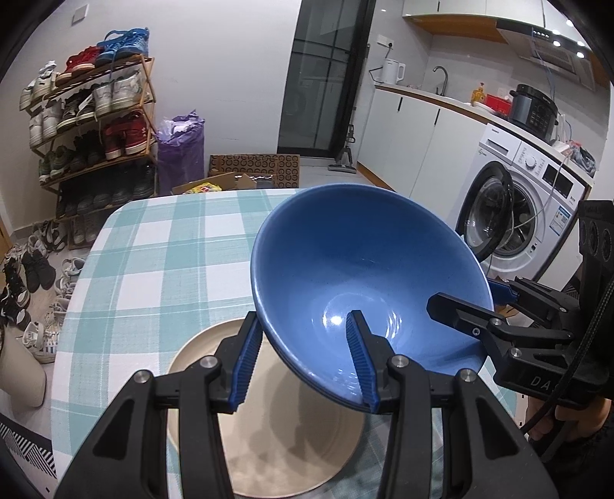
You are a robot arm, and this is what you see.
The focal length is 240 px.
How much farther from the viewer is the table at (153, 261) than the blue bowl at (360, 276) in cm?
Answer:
13.2 cm
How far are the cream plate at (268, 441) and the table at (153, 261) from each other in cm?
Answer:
32.5 cm
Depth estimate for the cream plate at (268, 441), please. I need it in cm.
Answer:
17.6 cm
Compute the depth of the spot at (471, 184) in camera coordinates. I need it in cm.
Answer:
92.7 cm
